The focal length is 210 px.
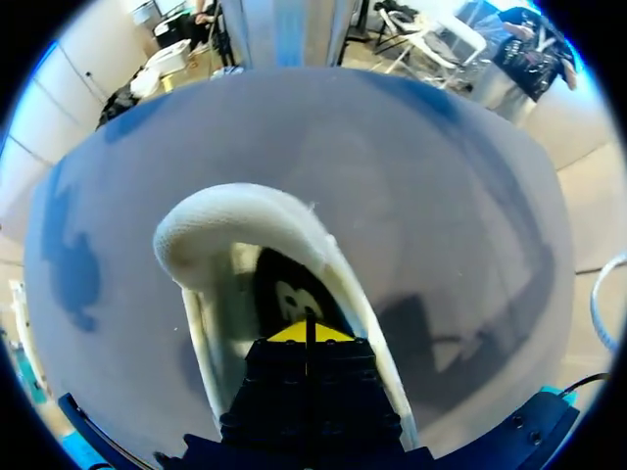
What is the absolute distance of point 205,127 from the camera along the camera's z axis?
0.584 ft

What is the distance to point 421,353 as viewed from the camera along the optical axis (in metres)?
0.150

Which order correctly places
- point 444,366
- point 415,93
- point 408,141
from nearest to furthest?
point 444,366 → point 408,141 → point 415,93

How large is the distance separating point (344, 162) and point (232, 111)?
136 mm

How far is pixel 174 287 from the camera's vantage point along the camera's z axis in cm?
14.8

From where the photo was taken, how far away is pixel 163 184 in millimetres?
164

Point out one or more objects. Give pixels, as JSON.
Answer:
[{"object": "dark insole", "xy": [280, 292]}]

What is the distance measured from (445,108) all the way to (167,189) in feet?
1.218

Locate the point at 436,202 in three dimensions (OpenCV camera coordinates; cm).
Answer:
(12.5, -3.8, 17.8)

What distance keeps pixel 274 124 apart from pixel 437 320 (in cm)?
24.6

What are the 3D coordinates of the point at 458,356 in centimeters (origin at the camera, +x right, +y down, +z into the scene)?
(15.5, 12.4, 15.1)

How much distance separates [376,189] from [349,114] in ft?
0.306

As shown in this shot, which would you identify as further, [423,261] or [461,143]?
[461,143]

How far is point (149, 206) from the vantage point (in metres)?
0.159

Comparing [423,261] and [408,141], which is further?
[408,141]

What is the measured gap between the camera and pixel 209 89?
0.190 metres

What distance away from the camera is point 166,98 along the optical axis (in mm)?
186

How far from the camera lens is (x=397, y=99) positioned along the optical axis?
0.667 ft
